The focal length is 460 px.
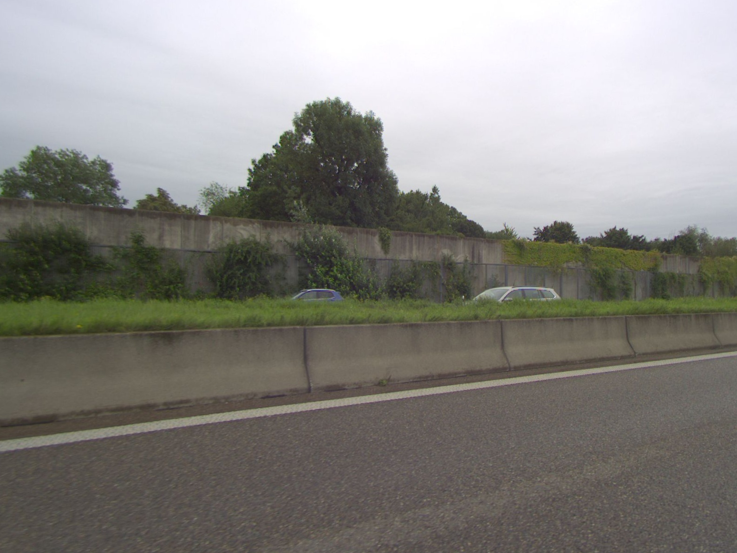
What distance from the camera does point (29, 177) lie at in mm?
61360

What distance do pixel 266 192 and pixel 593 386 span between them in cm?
4152

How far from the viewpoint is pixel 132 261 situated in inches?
1108

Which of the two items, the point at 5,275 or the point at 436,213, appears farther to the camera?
the point at 436,213

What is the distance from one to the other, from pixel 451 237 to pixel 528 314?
32.2 metres

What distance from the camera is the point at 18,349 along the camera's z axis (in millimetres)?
4810

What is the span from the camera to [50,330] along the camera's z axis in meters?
5.11

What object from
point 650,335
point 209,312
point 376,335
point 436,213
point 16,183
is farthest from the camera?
point 16,183

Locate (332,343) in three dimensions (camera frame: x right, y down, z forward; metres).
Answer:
(-0.48, 0.89, 6.34)

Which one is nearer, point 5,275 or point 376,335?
point 376,335

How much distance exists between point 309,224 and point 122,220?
11728 millimetres

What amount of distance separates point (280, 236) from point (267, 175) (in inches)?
721

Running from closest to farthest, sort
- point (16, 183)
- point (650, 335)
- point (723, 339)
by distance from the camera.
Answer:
1. point (650, 335)
2. point (723, 339)
3. point (16, 183)

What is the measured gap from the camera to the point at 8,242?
25.5m

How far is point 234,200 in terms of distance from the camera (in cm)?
5344

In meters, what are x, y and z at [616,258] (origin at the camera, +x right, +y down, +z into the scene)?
(28.15, -1.96, 50.33)

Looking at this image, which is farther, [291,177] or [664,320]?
[291,177]

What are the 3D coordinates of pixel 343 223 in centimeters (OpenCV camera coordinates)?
(-200, -426, 3844)

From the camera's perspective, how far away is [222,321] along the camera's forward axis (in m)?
5.91

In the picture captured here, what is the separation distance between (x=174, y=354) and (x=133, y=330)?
1.67ft

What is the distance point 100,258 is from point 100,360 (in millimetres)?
25632

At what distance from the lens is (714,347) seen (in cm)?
1058

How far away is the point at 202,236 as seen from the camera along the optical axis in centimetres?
3064
